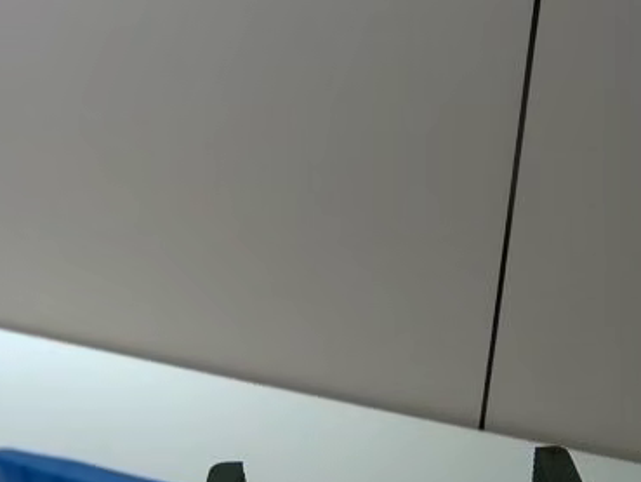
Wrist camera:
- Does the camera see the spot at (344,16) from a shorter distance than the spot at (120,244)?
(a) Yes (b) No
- (a)
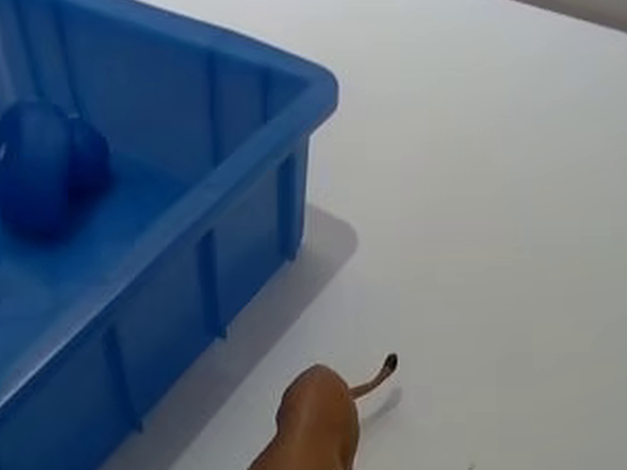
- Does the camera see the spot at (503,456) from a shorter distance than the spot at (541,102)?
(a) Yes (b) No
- (a)
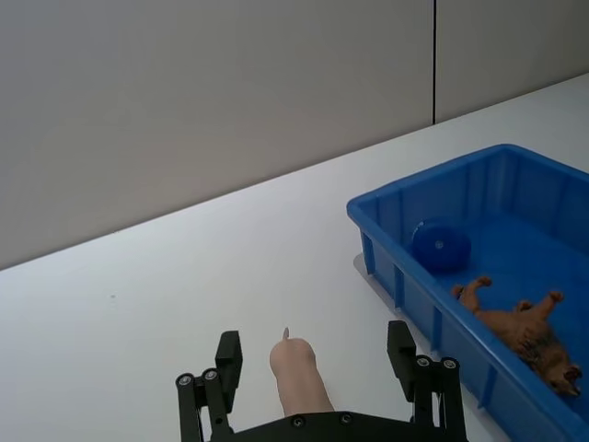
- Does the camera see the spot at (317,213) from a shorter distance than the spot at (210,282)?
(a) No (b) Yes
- (a)
